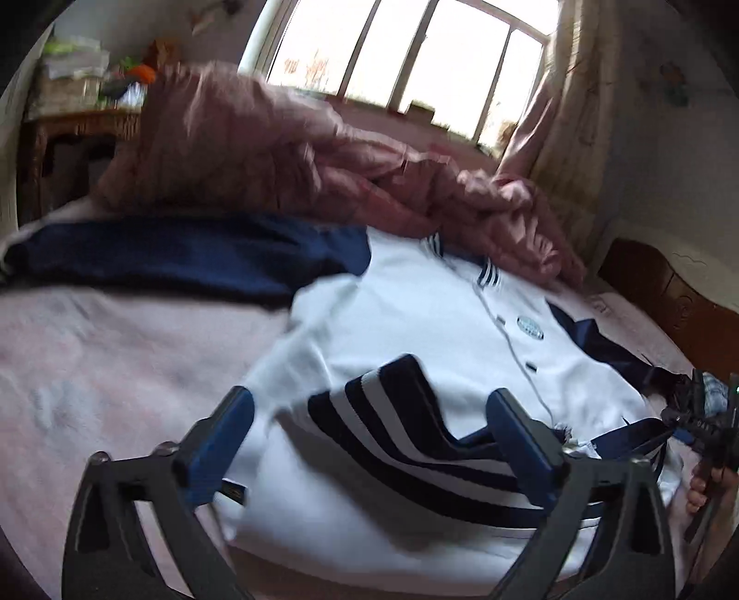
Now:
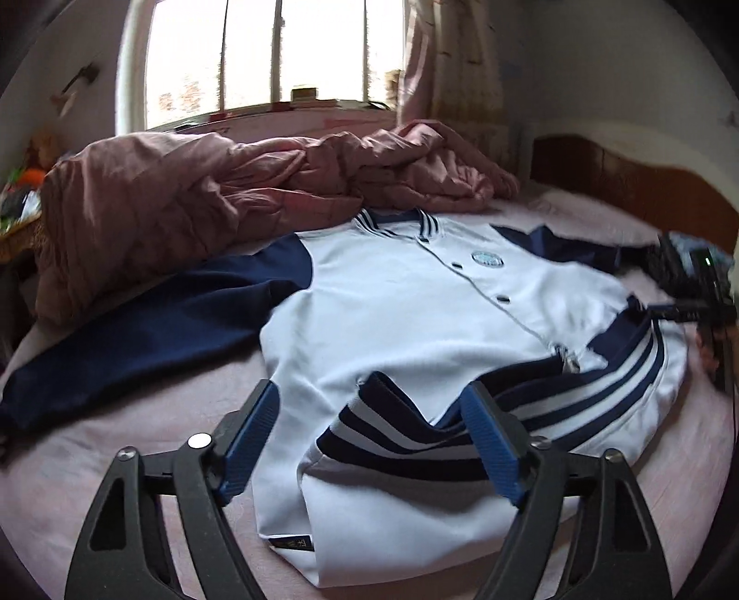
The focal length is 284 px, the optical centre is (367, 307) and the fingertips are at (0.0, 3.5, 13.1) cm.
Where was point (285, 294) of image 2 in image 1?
[335, 273]
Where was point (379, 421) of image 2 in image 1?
[387, 410]
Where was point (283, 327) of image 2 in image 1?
[320, 299]
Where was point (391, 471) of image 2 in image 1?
[364, 468]
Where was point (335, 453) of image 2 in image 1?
[320, 420]
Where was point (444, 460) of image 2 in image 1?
[431, 484]
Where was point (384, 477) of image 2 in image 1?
[354, 470]
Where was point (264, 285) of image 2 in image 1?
[318, 258]
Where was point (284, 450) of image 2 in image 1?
[268, 400]
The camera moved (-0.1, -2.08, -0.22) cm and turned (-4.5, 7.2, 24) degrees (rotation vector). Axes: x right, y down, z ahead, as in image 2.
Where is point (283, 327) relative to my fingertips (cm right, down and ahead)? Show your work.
In image 1: (320, 299)
Lens distortion: small
With the camera's turn undone = (320, 299) rotated by (4.5, -7.2, -24) degrees = (279, 305)
Disparity in y = 305 - 327 = -22 px
Pixels from centre = 305 - 307 = -2 px
Depth = (focal length · move down - pixels from centre · move ahead) / disparity = (284 · (-2.08) - (-2) · (-0.22)) / (-22) = (-590.72 - 0.44) / (-22) = -591.16 / (-22) = 26.9 cm
Right of the camera ≈ -8.2 cm
Down from the camera ≈ 1.9 cm
From the fingertips = (right, down, depth) - fingertips = (-8.2, 1.9, 26.9) - (0.0, 3.5, 13.1) = (-8.2, -1.6, 13.8) cm
Is that point where the fingertips would close? no
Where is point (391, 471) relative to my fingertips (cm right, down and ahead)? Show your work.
In image 1: (364, 468)
Lens distortion: too large to triangulate
Depth ≈ 14.6 cm
Right of the camera ≈ 1.4 cm
Down from the camera ≈ 9.6 cm
From the fingertips = (right, down, depth) - fingertips = (1.4, 9.6, 14.6) - (0.0, 3.5, 13.1) = (1.4, 6.1, 1.5) cm
Is that point where the fingertips would close? no
